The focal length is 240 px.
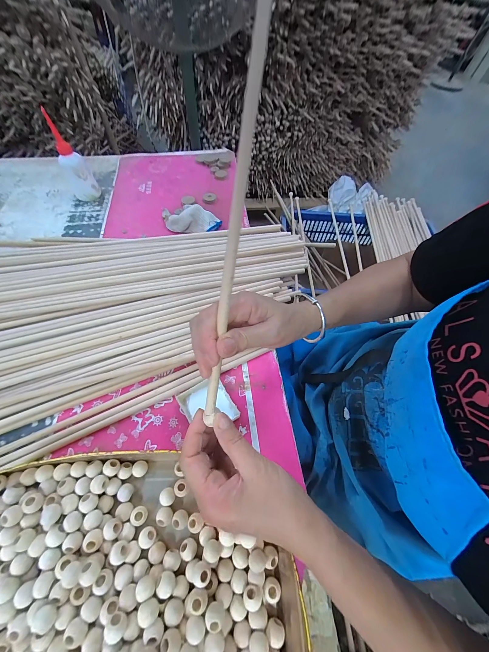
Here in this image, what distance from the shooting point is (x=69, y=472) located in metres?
0.29

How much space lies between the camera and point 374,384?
327 mm

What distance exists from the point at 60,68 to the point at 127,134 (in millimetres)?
750

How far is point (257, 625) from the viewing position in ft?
0.78

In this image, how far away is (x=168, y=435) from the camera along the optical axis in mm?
348

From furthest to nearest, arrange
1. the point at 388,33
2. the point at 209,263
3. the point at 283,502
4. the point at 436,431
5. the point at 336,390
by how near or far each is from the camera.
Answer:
the point at 388,33 → the point at 209,263 → the point at 336,390 → the point at 283,502 → the point at 436,431

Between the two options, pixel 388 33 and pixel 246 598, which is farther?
pixel 388 33

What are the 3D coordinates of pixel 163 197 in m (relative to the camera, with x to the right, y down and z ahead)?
(-0.218, -0.345, 0.633)

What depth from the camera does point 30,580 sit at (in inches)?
9.74

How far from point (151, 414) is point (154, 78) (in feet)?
4.81

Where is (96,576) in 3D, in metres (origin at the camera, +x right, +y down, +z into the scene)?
(-0.151, 0.257, 0.242)

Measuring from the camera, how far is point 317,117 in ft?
3.91

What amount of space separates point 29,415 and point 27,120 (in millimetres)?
1209

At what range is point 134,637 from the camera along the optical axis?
22.5 cm

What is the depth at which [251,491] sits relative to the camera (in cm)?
19.8

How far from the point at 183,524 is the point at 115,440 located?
0.15 meters

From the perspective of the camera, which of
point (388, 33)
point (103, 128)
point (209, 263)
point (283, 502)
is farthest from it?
point (103, 128)

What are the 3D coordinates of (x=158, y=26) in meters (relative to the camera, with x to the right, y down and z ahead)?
(-0.363, -1.269, 0.999)

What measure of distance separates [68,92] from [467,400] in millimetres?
1418

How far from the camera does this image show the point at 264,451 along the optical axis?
1.099 ft

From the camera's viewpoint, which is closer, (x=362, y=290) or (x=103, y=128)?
(x=362, y=290)

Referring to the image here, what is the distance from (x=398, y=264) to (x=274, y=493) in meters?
0.32

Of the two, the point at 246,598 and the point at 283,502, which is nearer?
the point at 283,502
